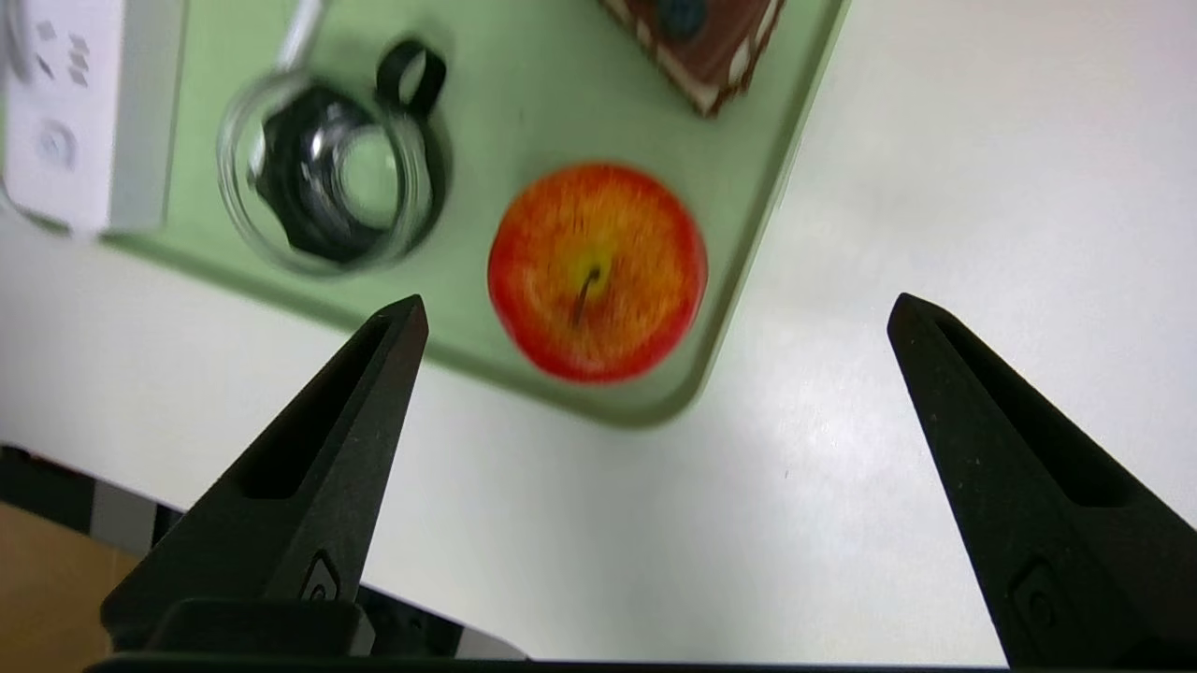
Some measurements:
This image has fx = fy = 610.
Checking: how far is the apple seen at (596, 272) from the cake seen at (704, 35) in cm? Answer in JSON.

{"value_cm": 8.1}

How broad is the apple in cm? Answer in JSON.

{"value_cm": 7.0}

I need to know which of the apple and the green tray is farther from the camera. Answer in JSON.

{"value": "green tray"}

What's the z-distance of the cake from the camera in cm? Answer in JSON.

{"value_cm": 18.9}

